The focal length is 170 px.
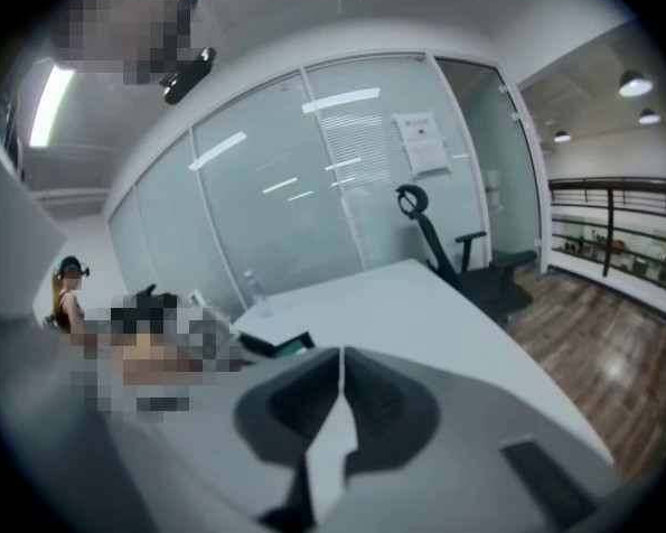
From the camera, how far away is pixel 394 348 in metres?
0.36

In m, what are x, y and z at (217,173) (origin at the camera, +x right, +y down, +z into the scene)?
(-0.952, -0.763, 1.135)

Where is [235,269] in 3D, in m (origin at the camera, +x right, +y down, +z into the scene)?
(-0.829, 0.023, 1.329)

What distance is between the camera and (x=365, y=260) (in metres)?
1.22

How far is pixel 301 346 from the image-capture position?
0.33m

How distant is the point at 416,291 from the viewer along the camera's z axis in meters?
0.56

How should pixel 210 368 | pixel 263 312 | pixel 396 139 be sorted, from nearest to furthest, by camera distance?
pixel 210 368 < pixel 263 312 < pixel 396 139

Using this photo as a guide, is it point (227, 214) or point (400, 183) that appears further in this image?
point (227, 214)

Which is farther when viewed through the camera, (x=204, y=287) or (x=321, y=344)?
(x=204, y=287)

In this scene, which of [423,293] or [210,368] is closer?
[210,368]

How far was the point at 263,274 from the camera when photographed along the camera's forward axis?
131.7 cm

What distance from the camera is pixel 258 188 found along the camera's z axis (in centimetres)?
114.7

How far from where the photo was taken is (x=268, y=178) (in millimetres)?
1123

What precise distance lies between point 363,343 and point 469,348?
9.94 inches

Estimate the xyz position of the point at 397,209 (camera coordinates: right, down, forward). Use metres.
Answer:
(0.458, -0.403, 1.110)

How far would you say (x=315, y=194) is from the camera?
112.8cm

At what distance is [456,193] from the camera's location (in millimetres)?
1032

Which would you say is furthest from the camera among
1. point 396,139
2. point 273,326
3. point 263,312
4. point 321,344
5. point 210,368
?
point 396,139

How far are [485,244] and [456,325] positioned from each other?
127.2 centimetres

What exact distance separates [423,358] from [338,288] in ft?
1.87

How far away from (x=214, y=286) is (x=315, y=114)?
1662mm

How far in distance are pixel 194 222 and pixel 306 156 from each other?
3.743ft

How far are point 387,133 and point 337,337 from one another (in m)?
1.31
